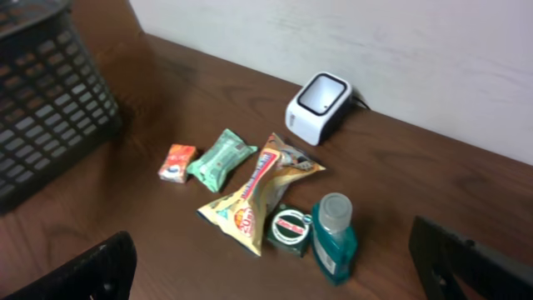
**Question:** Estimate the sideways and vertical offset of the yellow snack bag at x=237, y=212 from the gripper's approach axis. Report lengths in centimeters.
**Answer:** 3.9 cm to the left and 17.1 cm down.

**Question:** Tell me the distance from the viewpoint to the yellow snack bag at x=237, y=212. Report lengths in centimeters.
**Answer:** 38.6 cm.

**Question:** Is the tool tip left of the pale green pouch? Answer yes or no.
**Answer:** No.

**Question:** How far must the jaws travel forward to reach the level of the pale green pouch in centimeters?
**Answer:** 39.3 cm.

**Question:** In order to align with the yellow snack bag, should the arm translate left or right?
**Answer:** Left.

